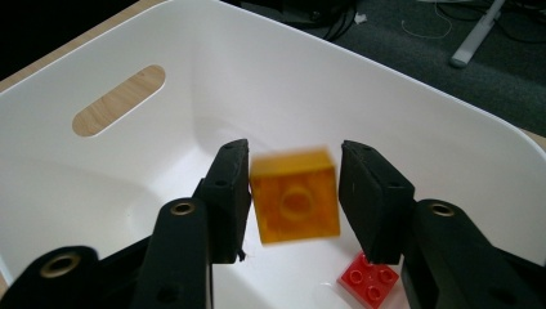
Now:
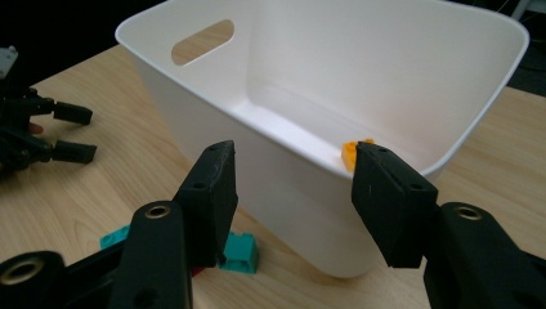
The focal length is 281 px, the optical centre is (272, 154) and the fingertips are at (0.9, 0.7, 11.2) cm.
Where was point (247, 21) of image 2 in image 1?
[184, 61]
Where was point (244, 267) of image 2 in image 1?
out of view
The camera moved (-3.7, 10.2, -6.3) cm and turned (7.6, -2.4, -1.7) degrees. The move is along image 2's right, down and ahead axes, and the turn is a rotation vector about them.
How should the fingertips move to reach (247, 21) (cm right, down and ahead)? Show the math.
In image 1: (184, 61)
Lens distortion: small
Corrected for the turn = (184, 61) rotated by (-7.6, 2.4, 1.7) degrees = (202, 99)
Shift in y = 99 - 21 = 78 px
Pixels from centre = 99 - 154 = -55 px
Depth = (focal length × move down - pixels from centre × move ahead) / shift = (281 × 10.2 - (-55) × (-6.3)) / 78 = (2866.2 - 346.5) / 78 = 2519.7 / 78 = 32.3 cm
Right of the camera = (x - centre x) × depth / focal length = (247 - 272) × 32.3 / 281 = -2.9 cm
Down from the camera = (y - centre y) × depth / focal length = (21 - 154) × 32.3 / 281 = -15.3 cm
From the fingertips = (right, down, depth) - fingertips = (-2.9, -15.3, 32.3) - (0.9, 0.7, 11.2) = (-3.8, -16.0, 21.1) cm
Between the fingers? no
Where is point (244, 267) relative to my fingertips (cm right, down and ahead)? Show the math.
In image 1: out of view, so can't triangulate
Estimated depth ≈ 22.9 cm
Right of the camera = (x - centre x) × depth / focal length = (244 - 272) × 22.9 / 281 = -2.3 cm
Down from the camera = (y - centre y) × depth / focal length = (267 - 154) × 22.9 / 281 = 9.2 cm
From the fingertips = (right, down, depth) - fingertips = (-2.3, 9.2, 22.9) - (0.9, 0.7, 11.2) = (-3.2, 8.5, 11.7) cm
Between the fingers? no
